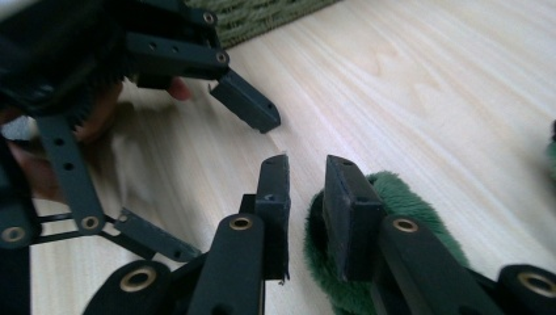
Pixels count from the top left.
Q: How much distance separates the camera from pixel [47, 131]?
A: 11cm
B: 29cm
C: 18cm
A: A
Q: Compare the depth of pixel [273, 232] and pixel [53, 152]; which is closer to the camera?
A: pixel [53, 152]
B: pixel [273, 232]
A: B
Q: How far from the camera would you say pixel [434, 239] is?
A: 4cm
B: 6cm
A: B
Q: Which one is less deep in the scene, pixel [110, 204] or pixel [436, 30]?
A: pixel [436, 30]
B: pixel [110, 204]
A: B
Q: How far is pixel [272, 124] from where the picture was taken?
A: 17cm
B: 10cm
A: A
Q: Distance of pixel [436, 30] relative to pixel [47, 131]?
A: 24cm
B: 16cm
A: A
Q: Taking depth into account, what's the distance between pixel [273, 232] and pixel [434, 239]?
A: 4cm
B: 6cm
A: A
